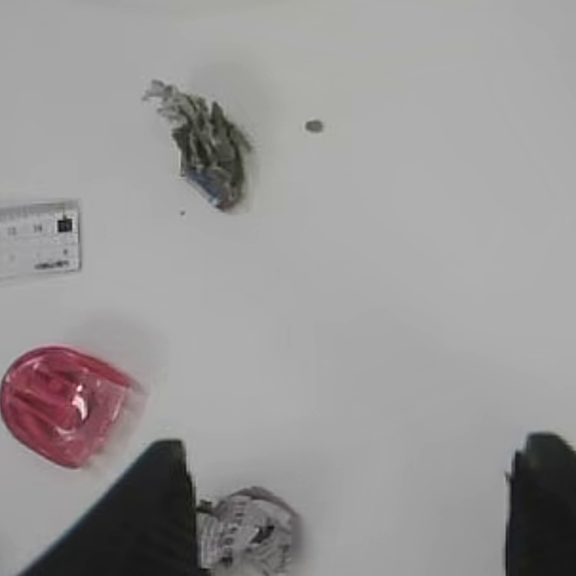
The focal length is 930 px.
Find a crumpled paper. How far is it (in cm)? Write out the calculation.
Pixel: (249, 529)
Edge pixels: (246, 489), (252, 569)
Apparent size = √((252 − 246)² + (569 − 489)²) = 80 px
Physical size ≈ 2.6 cm
Depth = focal length × physical size / apparent size = 930 × 2.6 / 80 = 30.2 cm
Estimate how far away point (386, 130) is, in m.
0.349
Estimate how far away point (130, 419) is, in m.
0.337
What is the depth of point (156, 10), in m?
0.378
